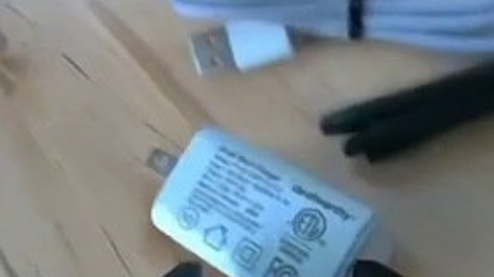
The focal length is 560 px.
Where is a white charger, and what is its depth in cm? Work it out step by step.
Position in the image: (266, 224)
Edge pixels: (177, 163), (349, 274)
Span in the image = √((349 - 177)² + (274 - 163)²) = 205 px
Physical span ≈ 4.4 cm
Depth = focal length · physical span / span in the image = 560 · 4.4 / 205 = 12.0 cm
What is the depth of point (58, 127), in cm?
19.2
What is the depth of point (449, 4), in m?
0.138
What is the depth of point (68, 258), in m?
0.177
